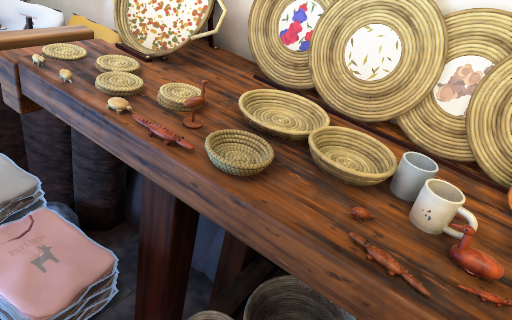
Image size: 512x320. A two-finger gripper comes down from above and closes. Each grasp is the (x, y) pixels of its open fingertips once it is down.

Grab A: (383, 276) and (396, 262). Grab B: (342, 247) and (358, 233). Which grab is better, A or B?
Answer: A

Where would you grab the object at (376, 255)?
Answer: [[368, 272], [398, 255]]

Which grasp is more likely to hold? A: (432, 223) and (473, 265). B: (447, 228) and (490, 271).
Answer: B

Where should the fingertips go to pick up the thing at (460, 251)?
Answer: [[452, 232], [506, 278]]

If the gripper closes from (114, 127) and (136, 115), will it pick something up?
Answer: No

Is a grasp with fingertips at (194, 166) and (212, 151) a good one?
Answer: No

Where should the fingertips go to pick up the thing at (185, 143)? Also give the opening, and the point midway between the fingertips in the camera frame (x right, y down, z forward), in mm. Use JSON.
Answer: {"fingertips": [[150, 143], [172, 130]], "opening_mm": 61, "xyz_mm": [-166, -41, 670]}

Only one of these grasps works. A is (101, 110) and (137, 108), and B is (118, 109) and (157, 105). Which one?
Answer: A

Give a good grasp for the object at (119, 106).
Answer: [[97, 111], [140, 108]]

